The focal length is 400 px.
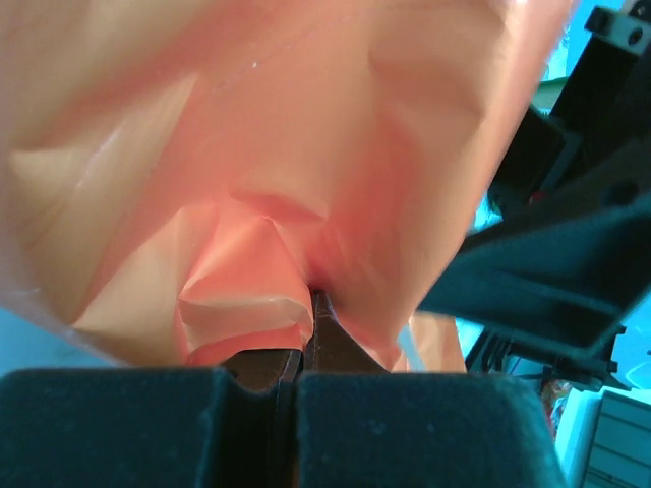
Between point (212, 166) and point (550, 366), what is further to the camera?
point (550, 366)

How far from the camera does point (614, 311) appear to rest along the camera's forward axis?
130 millimetres

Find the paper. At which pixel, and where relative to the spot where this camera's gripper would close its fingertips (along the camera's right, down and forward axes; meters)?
(254, 153), offset (-0.015, -0.047, -0.034)

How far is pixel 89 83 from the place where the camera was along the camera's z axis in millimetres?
96

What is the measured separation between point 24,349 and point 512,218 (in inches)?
5.94

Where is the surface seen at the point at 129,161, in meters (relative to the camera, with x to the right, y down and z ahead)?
(-0.053, -0.023, 0.105)

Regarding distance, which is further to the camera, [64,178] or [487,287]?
[487,287]

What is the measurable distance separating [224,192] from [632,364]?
53.3 centimetres

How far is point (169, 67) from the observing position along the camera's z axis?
103 millimetres

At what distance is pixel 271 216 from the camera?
0.12 metres

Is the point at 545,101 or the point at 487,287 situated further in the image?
the point at 545,101

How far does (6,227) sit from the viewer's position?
3.67 inches

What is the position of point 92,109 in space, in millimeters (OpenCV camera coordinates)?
(-59, -35, 98)

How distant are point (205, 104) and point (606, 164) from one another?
0.381 feet

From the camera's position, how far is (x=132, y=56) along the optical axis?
9.8 cm

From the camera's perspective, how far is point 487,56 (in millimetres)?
87

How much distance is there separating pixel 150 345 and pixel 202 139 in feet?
0.19

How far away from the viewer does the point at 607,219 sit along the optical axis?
11.1 cm
